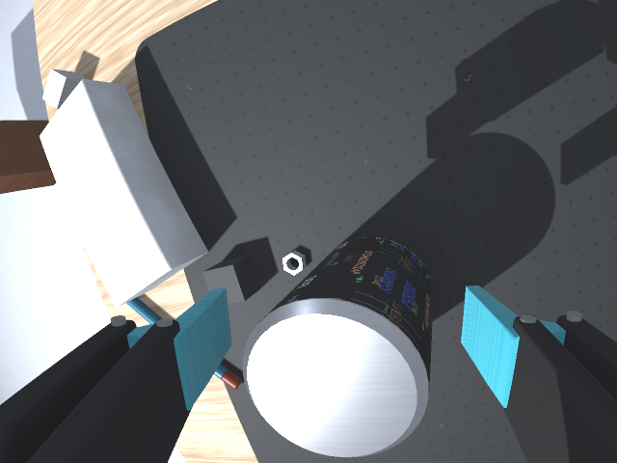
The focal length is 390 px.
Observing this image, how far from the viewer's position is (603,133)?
0.577ft

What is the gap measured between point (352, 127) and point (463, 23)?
0.092 m

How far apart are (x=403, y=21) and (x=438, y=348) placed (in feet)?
0.665

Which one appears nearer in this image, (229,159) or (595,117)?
(595,117)

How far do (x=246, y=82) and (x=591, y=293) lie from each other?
257mm

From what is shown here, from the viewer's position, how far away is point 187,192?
26.6 centimetres

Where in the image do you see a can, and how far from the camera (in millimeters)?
[347,352], 130 millimeters

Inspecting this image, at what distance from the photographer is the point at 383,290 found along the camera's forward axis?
0.149 meters

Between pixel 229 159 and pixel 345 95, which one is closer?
pixel 345 95

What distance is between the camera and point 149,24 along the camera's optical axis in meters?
0.252

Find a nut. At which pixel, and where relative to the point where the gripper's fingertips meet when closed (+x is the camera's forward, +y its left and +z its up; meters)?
(288,265), offset (0.113, 0.026, 0.009)

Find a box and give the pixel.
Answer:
(118, 191)

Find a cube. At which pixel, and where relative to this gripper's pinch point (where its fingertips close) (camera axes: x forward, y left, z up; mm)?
(233, 279), offset (104, 60, 1)

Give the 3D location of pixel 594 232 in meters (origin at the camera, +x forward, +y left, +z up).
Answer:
(0.189, -0.169, -0.001)

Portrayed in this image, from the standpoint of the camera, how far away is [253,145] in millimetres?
244

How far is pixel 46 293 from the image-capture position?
1.803 m

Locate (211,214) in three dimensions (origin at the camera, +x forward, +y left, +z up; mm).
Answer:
(264, 67, 12)

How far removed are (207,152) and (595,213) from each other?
25.0 cm

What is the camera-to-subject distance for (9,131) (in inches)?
47.82

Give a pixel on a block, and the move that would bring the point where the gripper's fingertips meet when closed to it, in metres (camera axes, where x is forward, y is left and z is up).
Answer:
(60, 86), offset (0.123, 0.216, 0.147)

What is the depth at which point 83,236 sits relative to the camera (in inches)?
9.83
